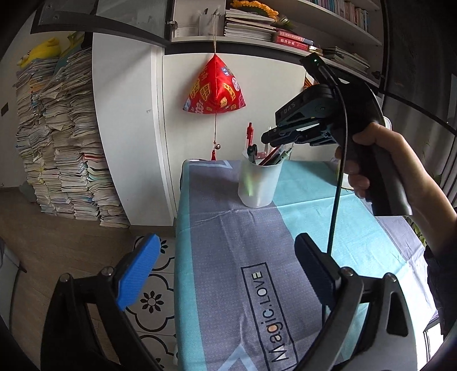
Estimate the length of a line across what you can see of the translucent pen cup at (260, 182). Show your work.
True size ≈ 7.1 cm
Opposite edges: (239, 177), (276, 186)
Size in the image = sqrt((276 - 239)^2 + (186 - 177)^2) = 38 px
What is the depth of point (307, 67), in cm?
16.6
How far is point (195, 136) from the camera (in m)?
0.633
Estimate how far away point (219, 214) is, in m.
0.310
